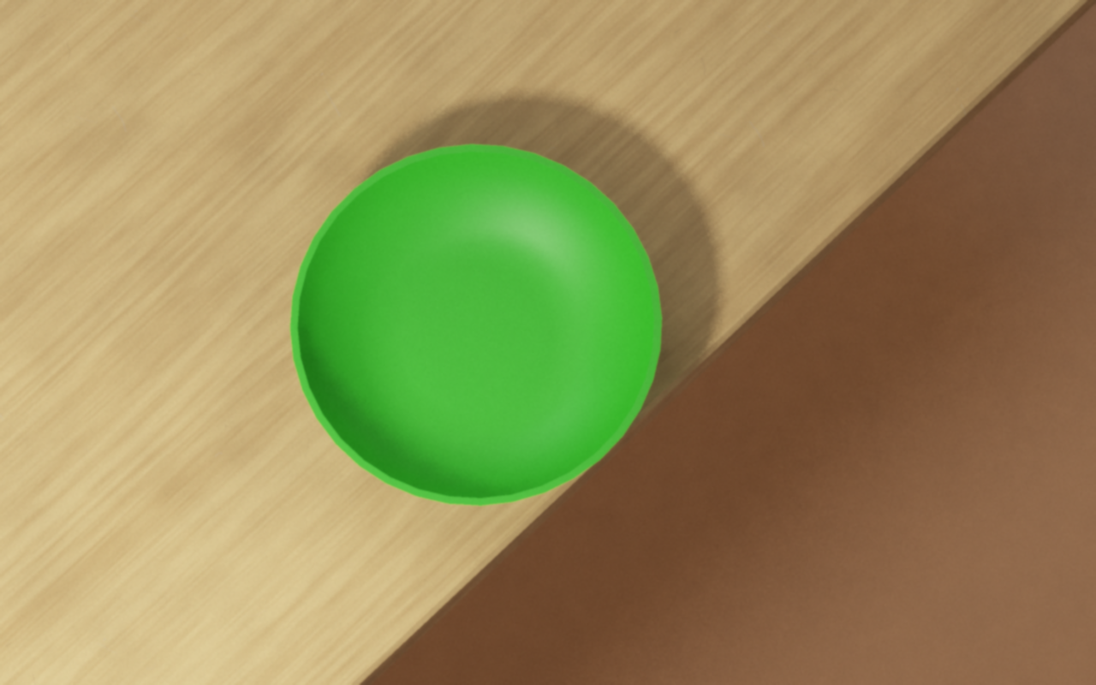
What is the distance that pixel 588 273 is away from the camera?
147.2cm

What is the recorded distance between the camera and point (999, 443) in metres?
2.32

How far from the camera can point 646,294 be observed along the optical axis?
1.45m

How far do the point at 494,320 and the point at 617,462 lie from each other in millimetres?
845

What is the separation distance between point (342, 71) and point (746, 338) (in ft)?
2.83

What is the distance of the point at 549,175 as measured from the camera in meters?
1.46

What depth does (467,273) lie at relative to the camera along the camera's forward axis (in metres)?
1.48

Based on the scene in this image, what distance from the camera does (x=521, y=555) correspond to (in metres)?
2.30

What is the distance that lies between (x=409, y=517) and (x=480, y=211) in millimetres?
126

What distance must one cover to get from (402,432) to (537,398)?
0.183ft

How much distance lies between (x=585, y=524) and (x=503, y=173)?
33.67 inches

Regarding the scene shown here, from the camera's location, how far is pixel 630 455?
231.3 cm

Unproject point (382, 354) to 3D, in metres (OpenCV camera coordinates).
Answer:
(-0.066, 0.005, 1.470)

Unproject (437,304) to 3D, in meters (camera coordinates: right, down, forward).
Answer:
(-0.044, -0.015, 1.475)

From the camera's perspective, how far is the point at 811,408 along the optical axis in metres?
2.32

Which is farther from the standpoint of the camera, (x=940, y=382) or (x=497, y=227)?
(x=940, y=382)

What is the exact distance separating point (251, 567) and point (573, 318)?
162mm

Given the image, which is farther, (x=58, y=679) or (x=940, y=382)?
(x=940, y=382)

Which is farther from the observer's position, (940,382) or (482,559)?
(940,382)

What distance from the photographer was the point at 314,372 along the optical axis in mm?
1447

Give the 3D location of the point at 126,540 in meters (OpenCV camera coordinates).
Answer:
(-0.167, 0.078, 1.456)
